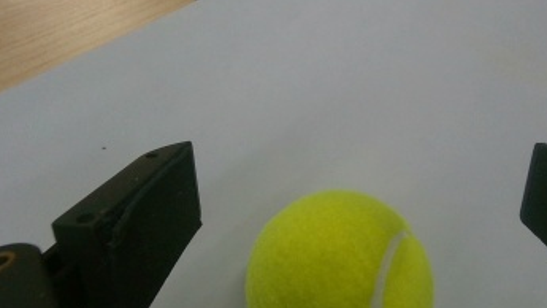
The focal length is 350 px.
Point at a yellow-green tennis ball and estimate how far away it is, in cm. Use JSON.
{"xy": [341, 280], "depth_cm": 9.6}
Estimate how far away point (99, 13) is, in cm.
19.5
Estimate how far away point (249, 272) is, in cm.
11.3
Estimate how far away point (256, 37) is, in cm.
20.4
